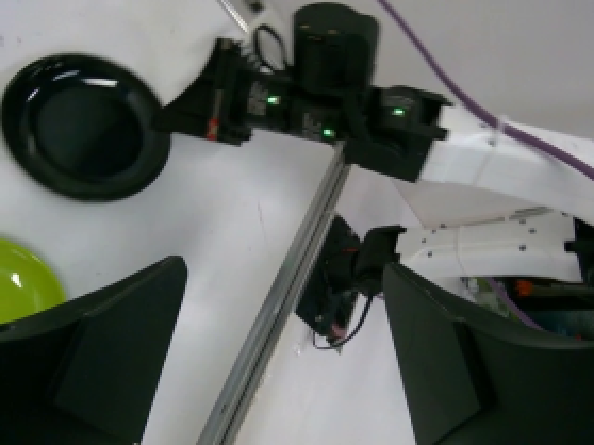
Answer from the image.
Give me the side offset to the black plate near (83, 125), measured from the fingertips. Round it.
Something like 0.21 meters left.
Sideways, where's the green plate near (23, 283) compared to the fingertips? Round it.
0.23 meters left to line up with the green plate near (23, 283).
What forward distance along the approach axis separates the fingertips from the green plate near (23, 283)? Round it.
Roughly 0.08 meters ahead of the tips.
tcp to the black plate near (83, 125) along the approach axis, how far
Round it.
Close to 0.23 meters.
